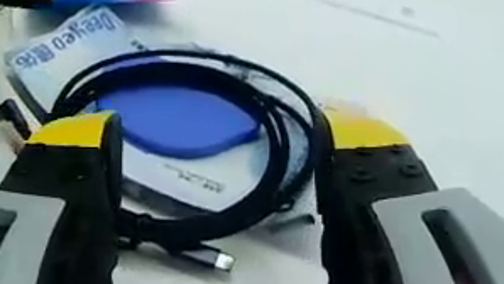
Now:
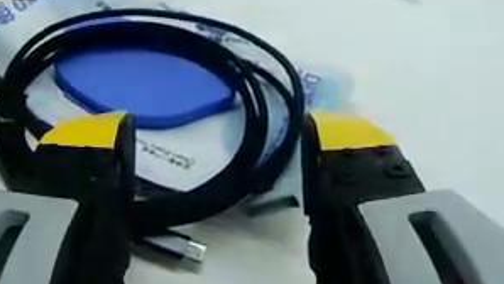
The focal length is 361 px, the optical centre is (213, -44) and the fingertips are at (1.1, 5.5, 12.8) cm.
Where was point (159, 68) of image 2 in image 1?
[191, 103]
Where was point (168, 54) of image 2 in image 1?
[198, 91]
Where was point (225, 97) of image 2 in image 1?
[251, 128]
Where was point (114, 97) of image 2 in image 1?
[149, 129]
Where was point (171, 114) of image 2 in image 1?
[203, 145]
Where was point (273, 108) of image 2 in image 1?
[294, 138]
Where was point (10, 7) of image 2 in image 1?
[50, 46]
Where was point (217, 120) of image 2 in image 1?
[244, 150]
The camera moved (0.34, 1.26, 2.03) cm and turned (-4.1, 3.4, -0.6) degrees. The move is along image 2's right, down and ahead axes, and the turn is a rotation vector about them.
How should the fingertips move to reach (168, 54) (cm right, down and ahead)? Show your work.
Match in image 1: (198, 91)
Lens distortion: small
Corrected for the turn = (198, 91) rotated by (4.1, -3.4, 0.6) degrees = (176, 63)
Disparity in y = 63 - 54 = 9 px, too small to triangulate
Depth: about 19.4 cm
Right of the camera: about -2.5 cm
Down from the camera: about 5.5 cm
Offset = (right, down, depth) - fingertips = (-2.5, 5.5, 19.4) - (1.1, 5.5, 12.8) = (-3.6, 0.0, 6.6) cm
Between the fingers? no
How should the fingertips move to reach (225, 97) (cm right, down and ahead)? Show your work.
Match in image 1: (251, 128)
Lens distortion: too large to triangulate
Depth: about 17.1 cm
Right of the camera: about 0.6 cm
Down from the camera: about 7.1 cm
Offset = (right, down, depth) - fingertips = (0.6, 7.1, 17.1) - (1.1, 5.5, 12.8) = (-0.5, 1.6, 4.3) cm
Between the fingers? no
